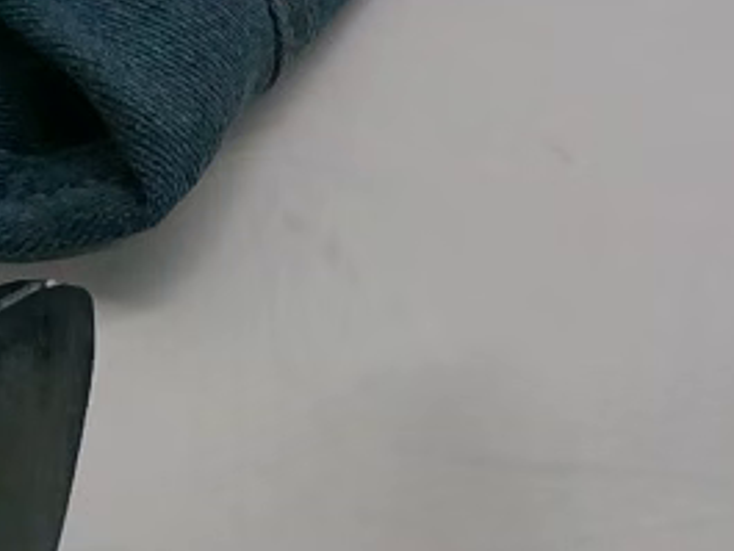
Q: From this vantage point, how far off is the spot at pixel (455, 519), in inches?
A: ~5.6 in
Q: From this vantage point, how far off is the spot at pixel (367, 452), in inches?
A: ~5.8 in
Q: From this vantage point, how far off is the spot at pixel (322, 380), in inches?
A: ~6.1 in
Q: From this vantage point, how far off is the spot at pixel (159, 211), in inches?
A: ~6.0 in
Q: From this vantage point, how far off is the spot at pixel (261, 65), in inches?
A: ~6.9 in
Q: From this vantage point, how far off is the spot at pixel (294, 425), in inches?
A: ~5.9 in
